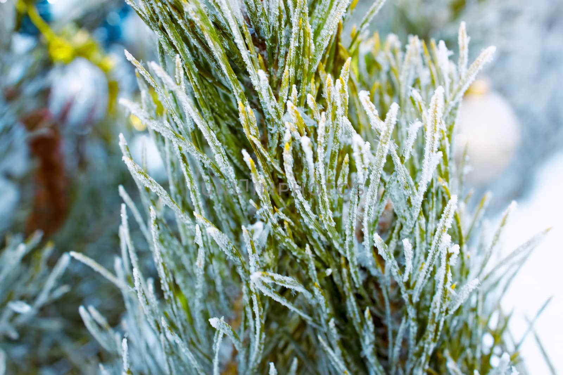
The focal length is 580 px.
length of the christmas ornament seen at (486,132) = 8.0 cm.
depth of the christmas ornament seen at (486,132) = 44.0 cm.
